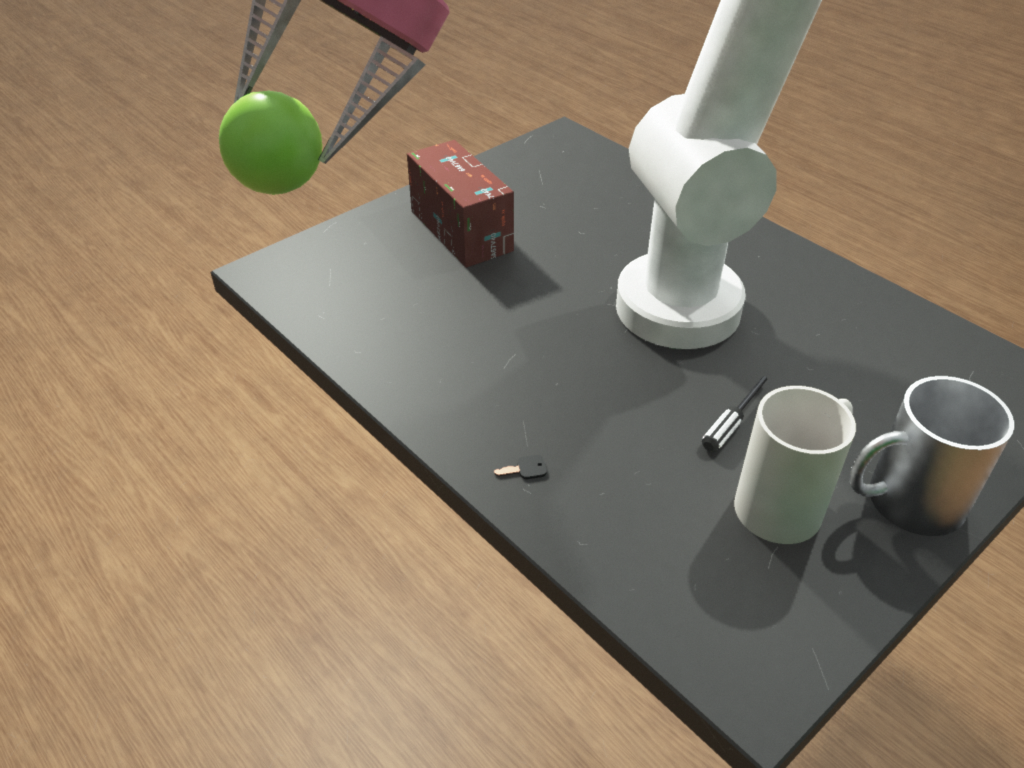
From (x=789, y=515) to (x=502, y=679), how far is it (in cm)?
104.7

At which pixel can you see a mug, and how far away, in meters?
(931, 466), 0.704 meters

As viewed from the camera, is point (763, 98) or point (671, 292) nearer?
point (763, 98)

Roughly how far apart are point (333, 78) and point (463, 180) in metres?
2.646

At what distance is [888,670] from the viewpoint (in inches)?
65.52

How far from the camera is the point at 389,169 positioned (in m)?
2.939

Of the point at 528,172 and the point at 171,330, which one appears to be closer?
the point at 528,172

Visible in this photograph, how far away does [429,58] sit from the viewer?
11.623ft

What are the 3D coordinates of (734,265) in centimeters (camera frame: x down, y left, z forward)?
(-13.1, -24.6, 102.3)

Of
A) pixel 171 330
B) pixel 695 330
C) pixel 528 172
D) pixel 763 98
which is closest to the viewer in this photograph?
pixel 763 98

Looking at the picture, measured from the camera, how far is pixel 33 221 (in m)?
2.717

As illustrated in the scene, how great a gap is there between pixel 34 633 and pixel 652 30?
3.132m

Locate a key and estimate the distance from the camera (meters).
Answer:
(526, 468), 0.799 meters

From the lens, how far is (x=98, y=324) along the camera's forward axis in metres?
2.372

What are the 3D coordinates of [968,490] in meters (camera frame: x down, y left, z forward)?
(0.082, -0.353, 0.714)

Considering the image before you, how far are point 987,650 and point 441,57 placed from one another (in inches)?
109.84

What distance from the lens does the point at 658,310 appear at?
909mm

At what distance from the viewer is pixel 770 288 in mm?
993

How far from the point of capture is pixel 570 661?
167.6 cm
